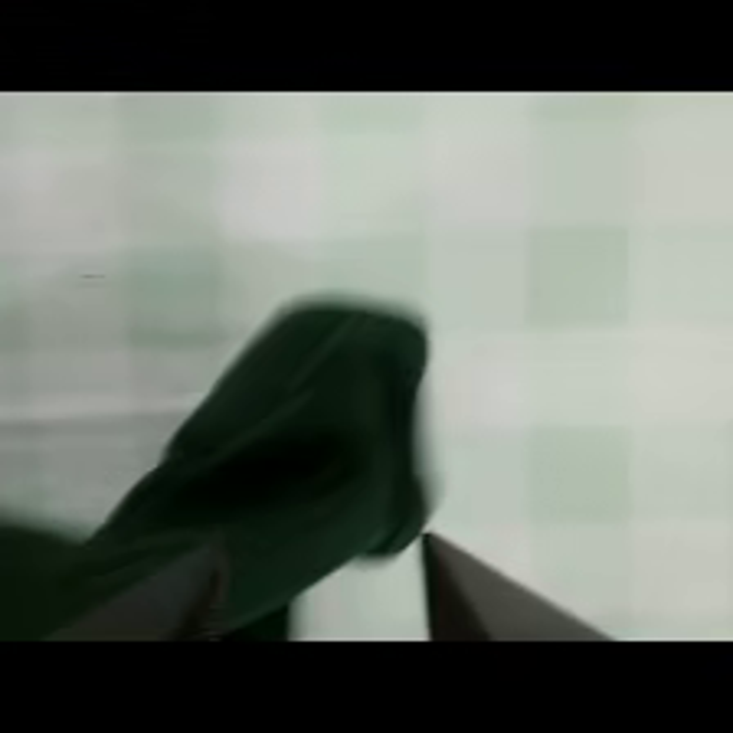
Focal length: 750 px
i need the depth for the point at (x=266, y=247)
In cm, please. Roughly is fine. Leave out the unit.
33
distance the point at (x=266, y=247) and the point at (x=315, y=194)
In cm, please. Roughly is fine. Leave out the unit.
3
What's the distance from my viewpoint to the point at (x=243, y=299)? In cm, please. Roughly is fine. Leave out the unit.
33
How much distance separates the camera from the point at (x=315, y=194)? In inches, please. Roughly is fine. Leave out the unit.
13
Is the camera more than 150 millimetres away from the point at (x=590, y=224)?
Yep
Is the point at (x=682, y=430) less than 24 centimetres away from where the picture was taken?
Nope
